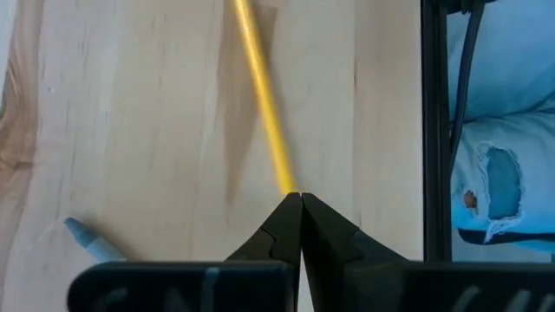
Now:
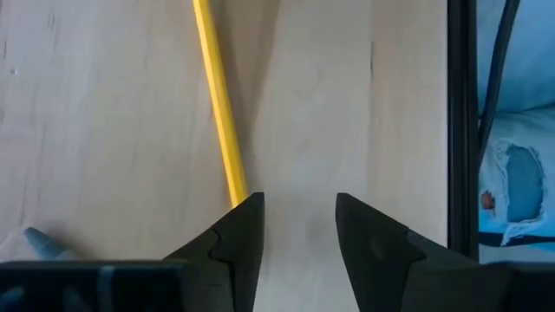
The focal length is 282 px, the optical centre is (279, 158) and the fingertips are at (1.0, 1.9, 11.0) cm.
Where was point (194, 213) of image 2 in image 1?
[203, 209]
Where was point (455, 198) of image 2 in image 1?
[430, 197]
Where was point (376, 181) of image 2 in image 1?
[359, 181]
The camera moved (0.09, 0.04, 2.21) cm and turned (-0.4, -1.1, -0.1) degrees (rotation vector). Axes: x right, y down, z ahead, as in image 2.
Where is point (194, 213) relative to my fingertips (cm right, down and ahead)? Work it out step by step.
Match in image 1: (203, 209)
Lens distortion: small
Corrected for the turn = (203, 209) rotated by (0.4, 1.1, 0.1) degrees = (209, 207)
Disparity in x = 209 − 194 = 15 px
Pixels from centre = 209 − 279 = -70 px
Depth = (focal length × move right − pixels from centre × move ahead) / disparity = (282 × 0.09 − (-70) × 2.21) / 15 = (25.38 − (-154.7)) / 15 = 180.08 / 15 = 12.0 cm
Right of the camera = (x − centre x) × depth / focal length = (194 − 279) × 12.0 / 282 = -3.6 cm
Down from the camera = (y − centre y) × depth / focal length = (213 − 158) × 12.0 / 282 = 2.3 cm
From the fingertips = (right, down, depth) − fingertips = (-3.6, 2.3, 12.0) − (1.0, 1.9, 11.0) = (-4.6, 0.4, 1.0) cm
Is that point where the fingertips would close? maybe
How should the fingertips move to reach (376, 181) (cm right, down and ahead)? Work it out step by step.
Match in image 1: (359, 181)
Lens distortion: small, but the parallax is too slight for a reliable depth
Depth ≈ 14.9 cm
Right of the camera = (x − centre x) × depth / focal length = (376 − 279) × 14.9 / 282 = 5.1 cm
Down from the camera = (y − centre y) × depth / focal length = (181 − 158) × 14.9 / 282 = 1.2 cm
From the fingertips = (right, down, depth) − fingertips = (5.1, 1.2, 14.9) − (1.0, 1.9, 11.0) = (4.1, -0.7, 3.9) cm
Is that point where the fingertips would close? no
